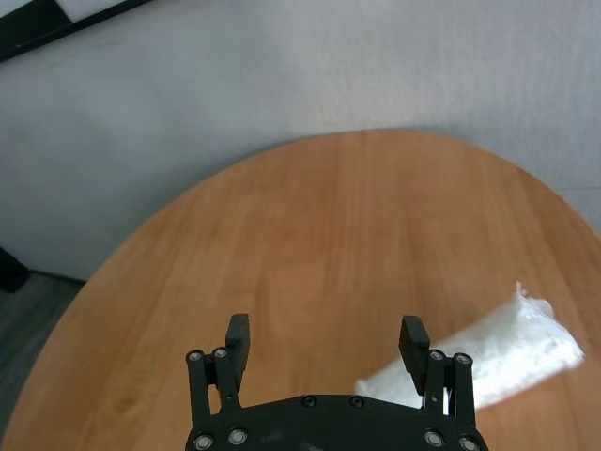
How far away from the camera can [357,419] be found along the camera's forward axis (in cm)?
10.8

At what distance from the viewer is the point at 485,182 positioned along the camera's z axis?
0.376 m

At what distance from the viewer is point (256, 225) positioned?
467mm

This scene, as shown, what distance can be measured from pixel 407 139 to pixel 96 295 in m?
0.455

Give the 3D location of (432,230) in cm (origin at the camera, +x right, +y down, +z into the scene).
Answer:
(12.8, 0.3, 36.0)

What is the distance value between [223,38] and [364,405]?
0.514m

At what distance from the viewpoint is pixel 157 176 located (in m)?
0.837

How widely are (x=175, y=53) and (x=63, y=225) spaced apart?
1.082m

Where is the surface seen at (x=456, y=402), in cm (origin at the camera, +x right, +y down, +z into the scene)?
(5.2, 5.8, 12.2)

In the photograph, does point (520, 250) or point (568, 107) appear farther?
point (568, 107)

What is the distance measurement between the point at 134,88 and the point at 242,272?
0.435 meters

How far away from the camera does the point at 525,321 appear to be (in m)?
0.221

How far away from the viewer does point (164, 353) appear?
0.378 meters

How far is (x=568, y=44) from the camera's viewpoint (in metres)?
0.359

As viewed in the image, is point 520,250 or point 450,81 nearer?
point 520,250

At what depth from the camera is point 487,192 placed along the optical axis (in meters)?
0.367

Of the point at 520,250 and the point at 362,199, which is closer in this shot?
the point at 520,250

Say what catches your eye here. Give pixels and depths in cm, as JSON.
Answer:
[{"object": "sandbag", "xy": [488, 356], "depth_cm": 22.5}]
